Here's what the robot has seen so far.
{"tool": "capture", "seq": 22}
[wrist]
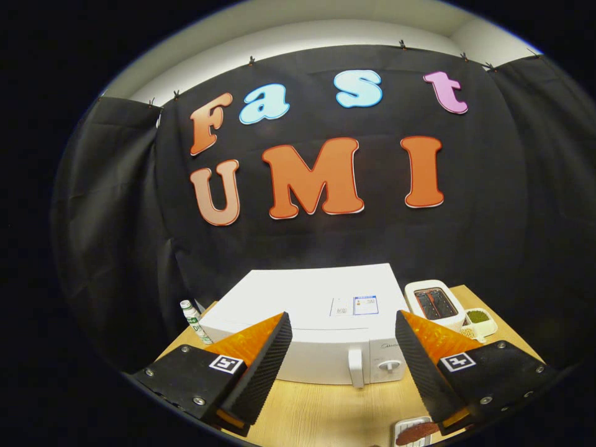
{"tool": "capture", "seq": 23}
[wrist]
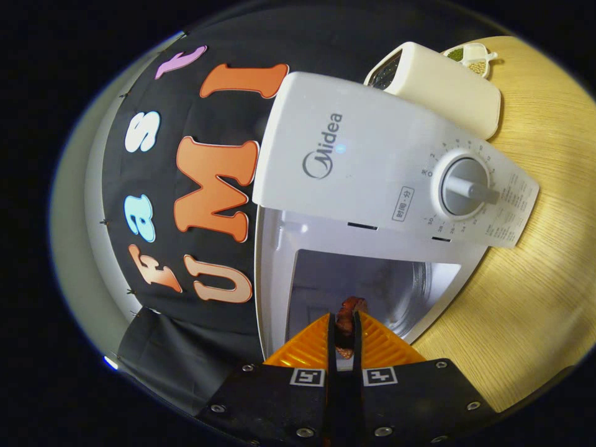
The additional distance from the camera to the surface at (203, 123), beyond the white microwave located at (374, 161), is 436 millimetres.
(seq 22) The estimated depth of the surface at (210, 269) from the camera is 964 millimetres.
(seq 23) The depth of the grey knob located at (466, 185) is 81 millimetres.
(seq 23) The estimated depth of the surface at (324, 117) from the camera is 80 millimetres.
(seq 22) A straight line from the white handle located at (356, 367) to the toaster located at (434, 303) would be 275 millimetres long.
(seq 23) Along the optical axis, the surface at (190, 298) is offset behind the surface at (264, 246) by 734 millimetres.
